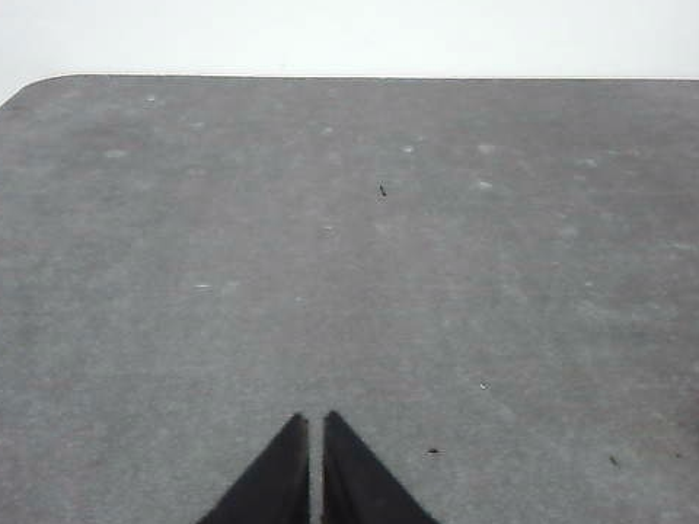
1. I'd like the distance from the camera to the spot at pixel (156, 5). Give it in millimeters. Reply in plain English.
The distance from the camera to the spot at pixel (156, 5) is 665 mm.
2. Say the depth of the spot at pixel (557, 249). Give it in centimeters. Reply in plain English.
The distance from the camera to the spot at pixel (557, 249) is 42.2 cm.
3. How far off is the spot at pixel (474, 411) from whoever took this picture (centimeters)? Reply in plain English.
The spot at pixel (474, 411) appears at a camera distance of 29.7 cm.
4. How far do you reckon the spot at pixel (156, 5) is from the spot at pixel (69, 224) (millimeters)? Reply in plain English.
The Euclidean distance from the spot at pixel (156, 5) to the spot at pixel (69, 224) measures 333 mm.
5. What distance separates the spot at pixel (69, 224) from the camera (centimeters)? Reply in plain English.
From where the picture was taken, the spot at pixel (69, 224) is about 42.9 cm away.
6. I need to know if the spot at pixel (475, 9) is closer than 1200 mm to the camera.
Yep
